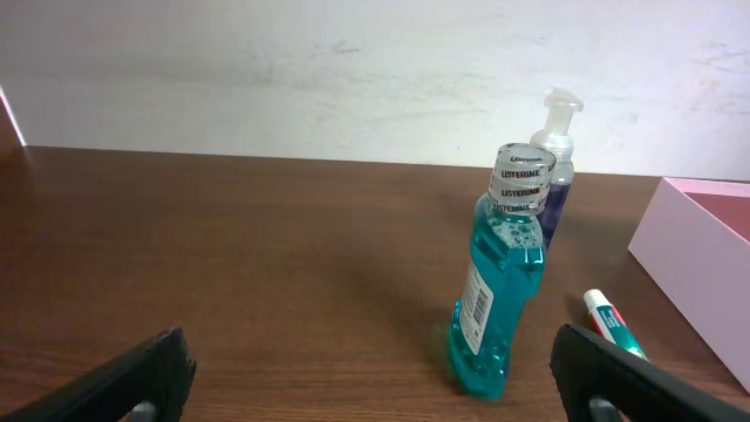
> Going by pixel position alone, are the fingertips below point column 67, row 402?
No.
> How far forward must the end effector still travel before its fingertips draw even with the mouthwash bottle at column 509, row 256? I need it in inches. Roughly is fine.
Approximately 4 in.
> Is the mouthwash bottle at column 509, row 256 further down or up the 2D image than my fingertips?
Up.
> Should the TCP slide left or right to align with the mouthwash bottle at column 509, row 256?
Right.
